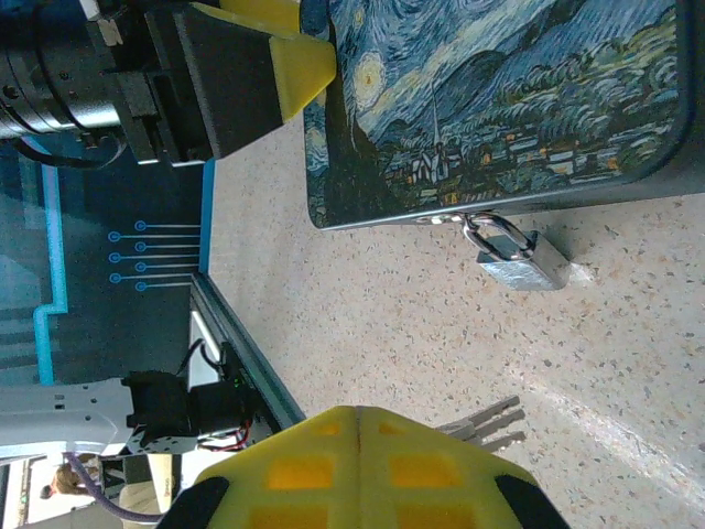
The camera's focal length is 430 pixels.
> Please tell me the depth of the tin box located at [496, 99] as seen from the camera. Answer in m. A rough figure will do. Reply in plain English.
From the lens, the tin box located at [496, 99] is about 0.13 metres away.
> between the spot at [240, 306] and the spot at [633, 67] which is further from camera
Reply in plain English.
For the spot at [240, 306] versus the spot at [633, 67], the deeper object is the spot at [240, 306].
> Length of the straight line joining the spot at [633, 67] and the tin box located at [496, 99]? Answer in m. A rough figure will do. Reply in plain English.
Measured in 3D, the distance from the spot at [633, 67] to the tin box located at [496, 99] is 0.04 metres.
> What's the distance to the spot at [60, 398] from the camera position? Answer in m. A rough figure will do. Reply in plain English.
From the lens, the spot at [60, 398] is about 0.42 metres away.
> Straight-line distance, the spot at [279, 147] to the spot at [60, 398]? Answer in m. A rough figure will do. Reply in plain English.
A string stretched from the spot at [279, 147] to the spot at [60, 398] would measure 0.33 metres.
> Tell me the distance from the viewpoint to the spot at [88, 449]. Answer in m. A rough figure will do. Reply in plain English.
In camera coordinates, the spot at [88, 449] has a depth of 0.42 metres.
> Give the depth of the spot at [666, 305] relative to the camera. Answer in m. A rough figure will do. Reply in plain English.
From the viewpoint of this photo, the spot at [666, 305] is 0.16 metres away.
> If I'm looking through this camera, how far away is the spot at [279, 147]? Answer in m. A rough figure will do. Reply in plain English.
The camera sees the spot at [279, 147] at a depth of 0.44 metres.
